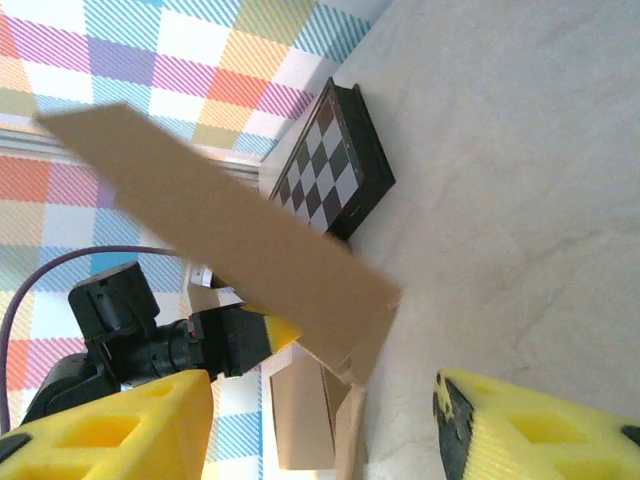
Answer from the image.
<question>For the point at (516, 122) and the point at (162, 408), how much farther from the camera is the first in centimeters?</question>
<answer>~24.0 cm</answer>
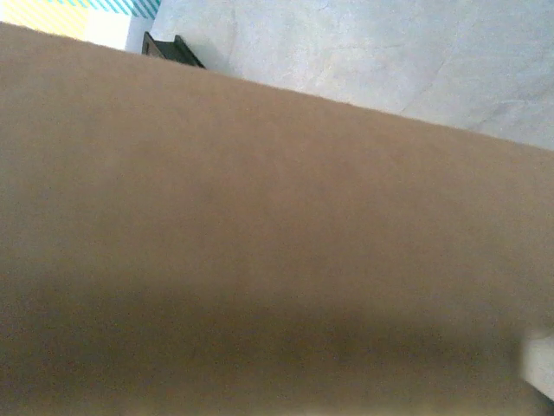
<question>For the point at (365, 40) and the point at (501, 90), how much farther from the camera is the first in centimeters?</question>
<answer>~5.3 cm</answer>
